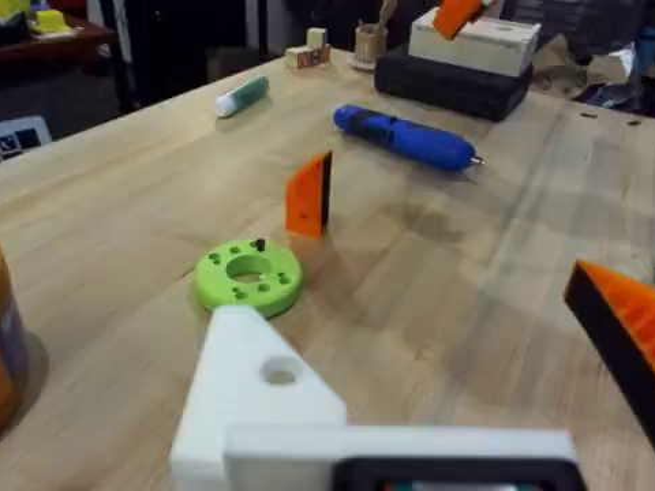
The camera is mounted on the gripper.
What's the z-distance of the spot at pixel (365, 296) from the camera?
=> The depth is 0.428 metres.
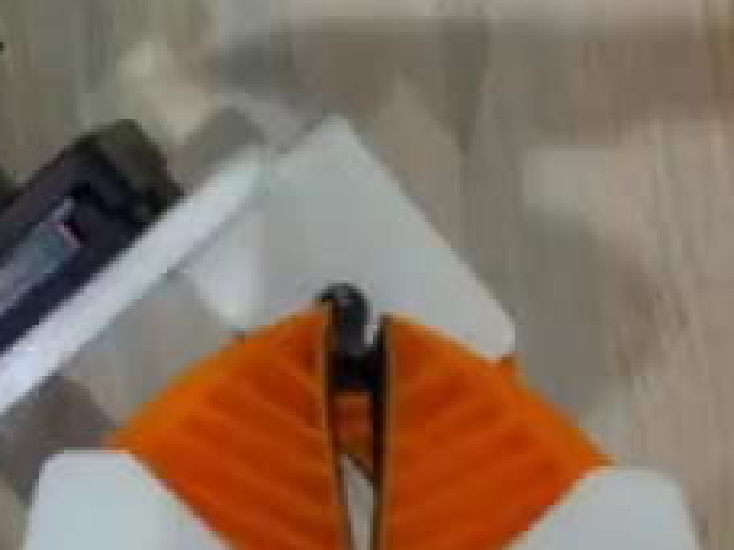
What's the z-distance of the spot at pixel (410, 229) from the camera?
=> The depth is 0.210 metres.
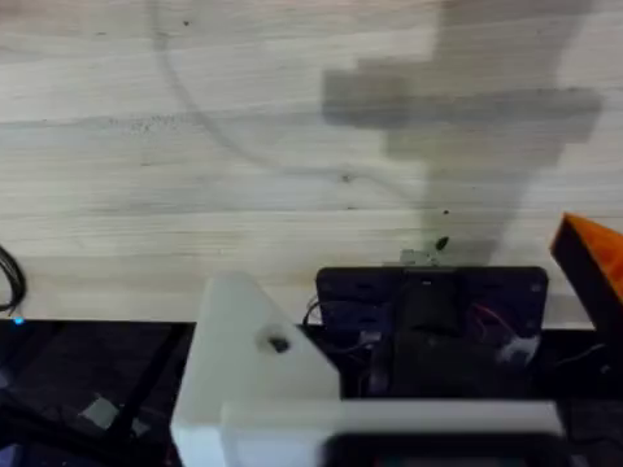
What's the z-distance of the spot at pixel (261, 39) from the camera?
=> The depth is 0.346 metres.
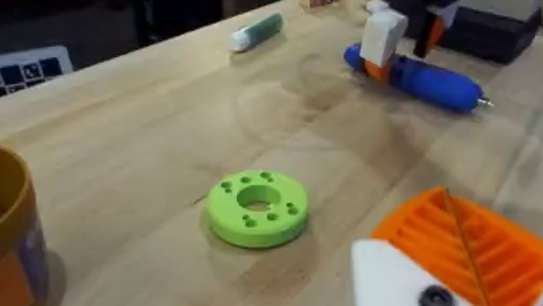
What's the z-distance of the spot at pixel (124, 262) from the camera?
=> The depth is 0.389 metres.
